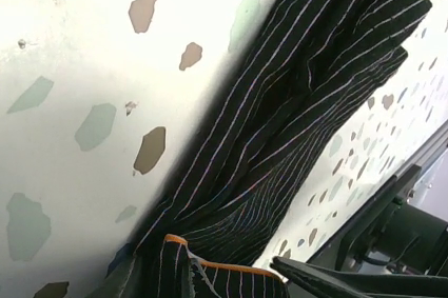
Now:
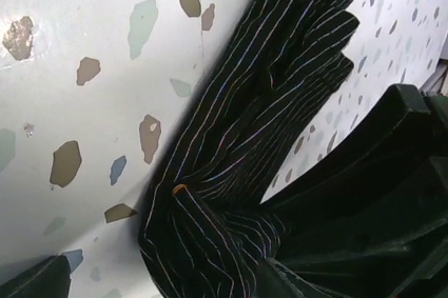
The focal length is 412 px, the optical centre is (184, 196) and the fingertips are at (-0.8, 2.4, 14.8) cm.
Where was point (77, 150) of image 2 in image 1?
[163, 137]
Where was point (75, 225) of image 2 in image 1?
[142, 217]
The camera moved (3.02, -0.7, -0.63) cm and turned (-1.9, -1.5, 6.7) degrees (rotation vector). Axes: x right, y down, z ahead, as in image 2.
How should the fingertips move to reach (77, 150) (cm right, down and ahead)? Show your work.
Same point in image 1: (163, 137)
Lens distortion: small
With the camera's turn undone = (163, 137) rotated by (1.9, 1.5, -6.7) degrees = (166, 125)
Parallax in x = 166 - 77 = 89 px
Pixels from centre = 166 - 184 = -18 px
Depth = (focal length · move right - pixels from centre · move ahead) / parallax = (412 · 3.02 - (-18) · (-0.63)) / 89 = (1244.24 - 11.34) / 89 = 1232.9 / 89 = 13.9 cm
Right of the camera = (x - centre x) · depth / focal length = (77 - 184) · 13.9 / 412 = -3.6 cm
Down from the camera = (y - centre y) · depth / focal length = (150 - 196) · 13.9 / 412 = -1.6 cm
From the fingertips = (right, down, depth) - fingertips = (-3.6, -1.6, 13.9) - (-0.8, 2.4, 14.8) = (-2.8, -4.0, -0.9) cm
Between the fingers? no
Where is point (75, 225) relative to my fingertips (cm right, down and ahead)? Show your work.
Same point in image 1: (142, 217)
Lens distortion: small
With the camera's turn undone = (142, 217) rotated by (1.9, 1.5, -6.7) degrees = (155, 207)
Parallax in x = 155 - 75 = 80 px
Pixels from centre = 155 - 184 = -29 px
Depth = (focal length · move right - pixels from centre · move ahead) / parallax = (412 · 3.02 - (-29) · (-0.63)) / 80 = (1244.24 - 18.27) / 80 = 1225.97 / 80 = 15.3 cm
Right of the camera = (x - centre x) · depth / focal length = (75 - 184) · 15.3 / 412 = -4.0 cm
Down from the camera = (y - centre y) · depth / focal length = (225 - 196) · 15.3 / 412 = 1.1 cm
From the fingertips = (right, down, depth) - fingertips = (-4.0, 1.1, 15.3) - (-0.8, 2.4, 14.8) = (-3.2, -1.3, 0.5) cm
Between the fingers? maybe
